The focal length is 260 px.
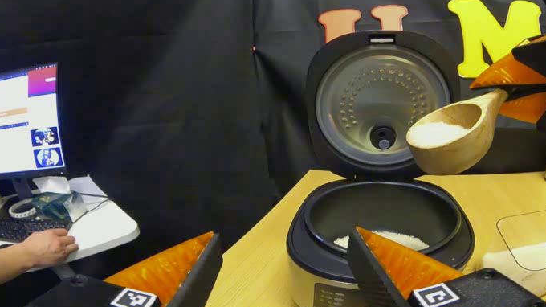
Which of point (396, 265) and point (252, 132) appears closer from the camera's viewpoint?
point (396, 265)

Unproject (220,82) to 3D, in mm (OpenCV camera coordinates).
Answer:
(-199, -297, 900)

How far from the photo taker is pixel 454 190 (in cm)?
56.8

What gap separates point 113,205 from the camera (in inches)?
20.90

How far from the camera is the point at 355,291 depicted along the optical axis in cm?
19.6

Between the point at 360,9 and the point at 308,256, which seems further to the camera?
the point at 360,9

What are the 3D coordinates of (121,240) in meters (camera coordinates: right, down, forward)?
(-0.288, 0.195, 0.398)

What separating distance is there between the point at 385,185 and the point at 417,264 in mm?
290

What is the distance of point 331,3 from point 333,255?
2.915ft

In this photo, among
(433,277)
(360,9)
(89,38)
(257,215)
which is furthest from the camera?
(257,215)

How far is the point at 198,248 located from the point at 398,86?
321 millimetres

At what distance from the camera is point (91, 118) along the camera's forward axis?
2.159ft

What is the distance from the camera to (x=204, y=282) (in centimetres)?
10.7

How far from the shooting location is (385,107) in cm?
33.4

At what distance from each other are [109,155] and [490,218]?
108.4 cm

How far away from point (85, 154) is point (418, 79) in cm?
91.3

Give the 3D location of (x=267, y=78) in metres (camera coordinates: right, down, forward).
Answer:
(-0.022, -0.327, 0.940)

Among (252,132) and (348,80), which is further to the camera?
(252,132)

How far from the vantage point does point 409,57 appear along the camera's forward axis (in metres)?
0.27

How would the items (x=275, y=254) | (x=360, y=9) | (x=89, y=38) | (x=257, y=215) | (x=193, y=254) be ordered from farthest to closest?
(x=257, y=215), (x=360, y=9), (x=89, y=38), (x=275, y=254), (x=193, y=254)

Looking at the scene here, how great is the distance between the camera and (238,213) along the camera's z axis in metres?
1.08

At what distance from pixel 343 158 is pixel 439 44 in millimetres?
239

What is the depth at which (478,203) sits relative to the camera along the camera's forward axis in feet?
1.52
